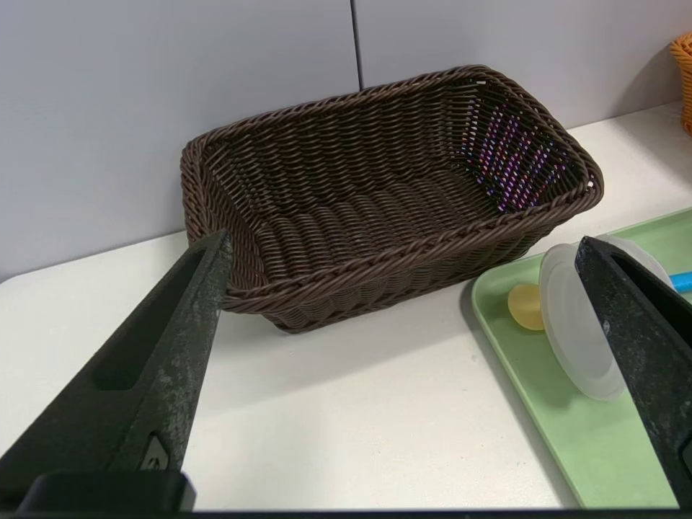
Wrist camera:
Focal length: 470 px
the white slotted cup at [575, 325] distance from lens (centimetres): 30.9
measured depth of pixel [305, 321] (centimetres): 37.0
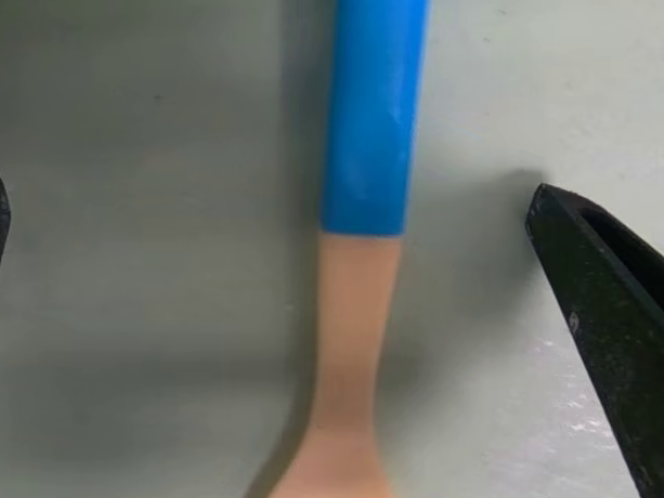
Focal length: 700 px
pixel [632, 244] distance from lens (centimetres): 10.9
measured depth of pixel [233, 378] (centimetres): 13.7
